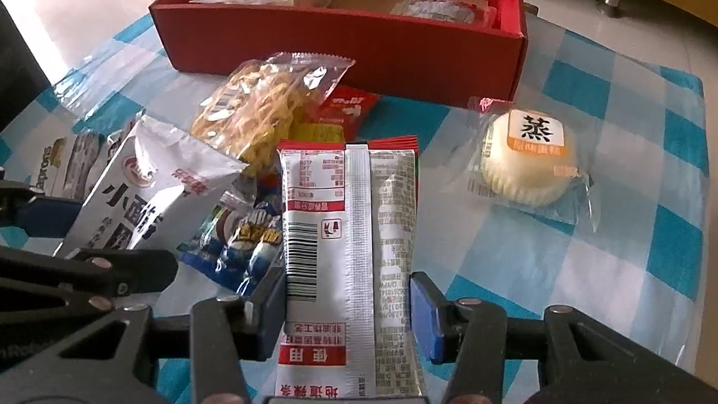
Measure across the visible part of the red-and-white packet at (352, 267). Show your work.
Actual size ≈ 4.3 cm
Edge pixels: (286, 269), (409, 267)
Size in pixels = √((409 - 286)² + (269 - 267)²) = 123 px
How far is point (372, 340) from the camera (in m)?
0.13
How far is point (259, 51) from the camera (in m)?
0.30
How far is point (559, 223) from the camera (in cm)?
23.6
